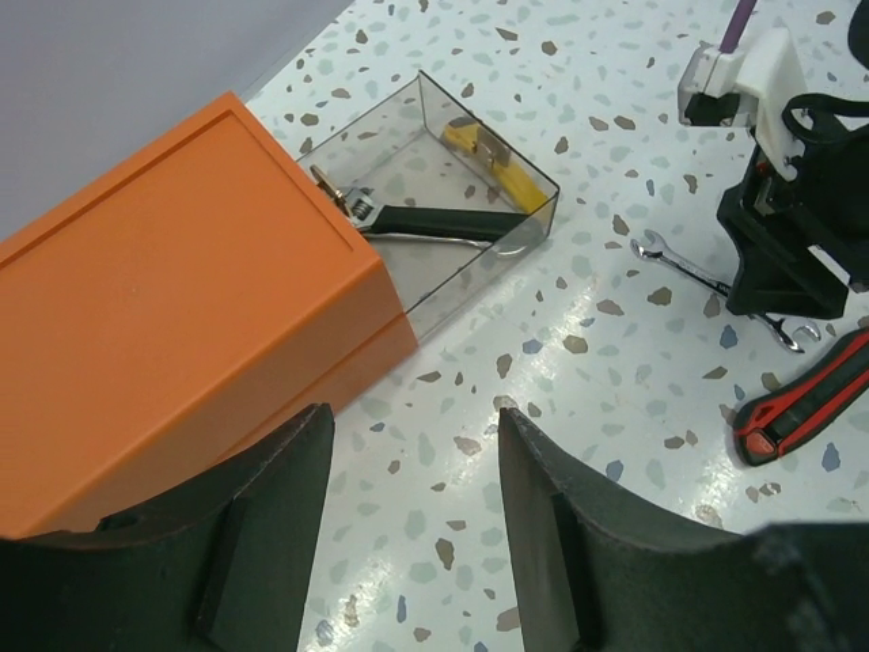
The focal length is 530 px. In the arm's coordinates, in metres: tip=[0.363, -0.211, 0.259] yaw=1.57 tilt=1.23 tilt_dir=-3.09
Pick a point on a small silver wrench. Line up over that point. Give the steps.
Small silver wrench: pixel (785, 326)
Where the gripper would land: (473, 494)
Gap right in the picture ≈ 0.235 m
Gap up in the picture ≈ 0.116 m
Picture right, in the arm's axes = (cos(yaw), sin(yaw)) = (cos(1.57), sin(1.57)) = (0.001, 1.000)
Picture up, in the arm's axes = (-sin(yaw), cos(yaw)) = (-1.000, 0.001)
Move = gap right × picture right + gap up × picture up = 0.235 × (0.001, 1.000) + 0.116 × (-1.000, 0.001) = (-0.116, 0.235) m
Goal = tip + move = (0.363, -0.211) + (-0.116, 0.235) = (0.247, 0.024) m
Distance to move = √((-0.116)² + 0.235²) = 0.262 m
Lined up to begin with (within 0.02 m)? 0.262 ≥ 0.02, so no
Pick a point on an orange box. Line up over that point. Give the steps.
Orange box: pixel (197, 298)
Where the gripper would land: (473, 494)
Gap right in the picture ≈ -0.135 m
Gap up in the picture ≈ 0.088 m
Picture right, in the arm's axes = (cos(yaw), sin(yaw)) = (cos(1.57), sin(1.57)) = (0.001, 1.000)
Picture up, in the arm's axes = (-sin(yaw), cos(yaw)) = (-1.000, 0.001)
Move = gap right × picture right + gap up × picture up = -0.135 × (0.001, 1.000) + 0.088 × (-1.000, 0.001) = (-0.088, -0.135) m
Goal = tip + move = (0.363, -0.211) + (-0.088, -0.135) = (0.275, -0.346) m
Distance to move = √((-0.088)² + (-0.135)²) = 0.161 m
Lined up to begin with (within 0.02 m)? 0.161 ≥ 0.02, so no
